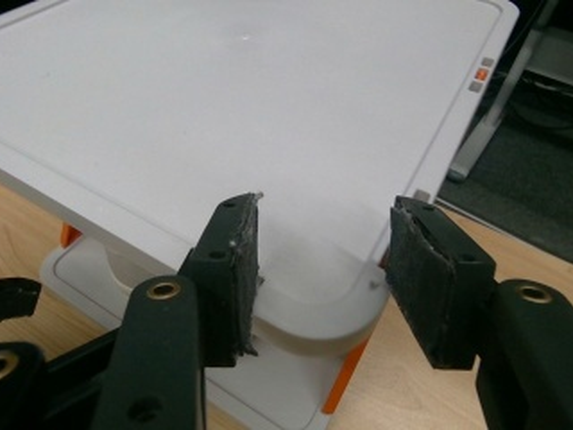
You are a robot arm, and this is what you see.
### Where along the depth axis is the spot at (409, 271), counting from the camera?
The depth is 8.6 cm.

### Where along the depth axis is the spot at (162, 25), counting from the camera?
The depth is 21.3 cm.

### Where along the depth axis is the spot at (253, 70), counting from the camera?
The depth is 18.5 cm.

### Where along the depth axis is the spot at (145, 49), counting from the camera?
The depth is 19.6 cm.

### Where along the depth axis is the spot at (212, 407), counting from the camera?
The depth is 24.2 cm.

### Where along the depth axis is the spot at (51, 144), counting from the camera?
The depth is 14.8 cm.

